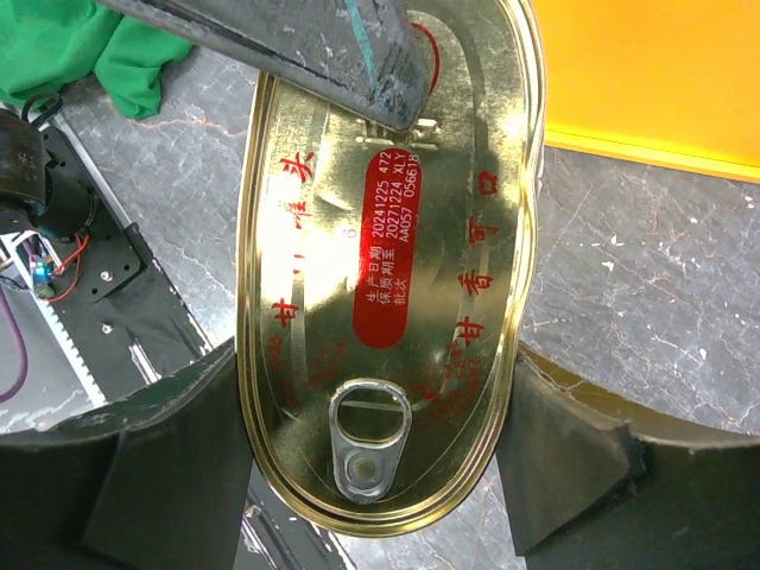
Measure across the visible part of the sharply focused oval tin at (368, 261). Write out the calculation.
Actual size: about 7.0 cm
Opposite edges: (237, 253), (530, 273)
Size in pixels = sqrt((530 - 237)^2 + (273 - 253)^2) = 294 px
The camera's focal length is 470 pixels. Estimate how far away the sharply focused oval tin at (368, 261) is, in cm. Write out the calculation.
Distance = focal length * actual size / size in pixels = 470 * 7.0 / 294 = 11.2 cm
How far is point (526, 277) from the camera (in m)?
0.110
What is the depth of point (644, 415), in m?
0.080
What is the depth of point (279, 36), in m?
0.095
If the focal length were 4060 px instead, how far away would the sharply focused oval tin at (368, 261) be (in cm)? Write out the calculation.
Distance = focal length * actual size / size in pixels = 4060 * 7.0 / 294 = 96.7 cm
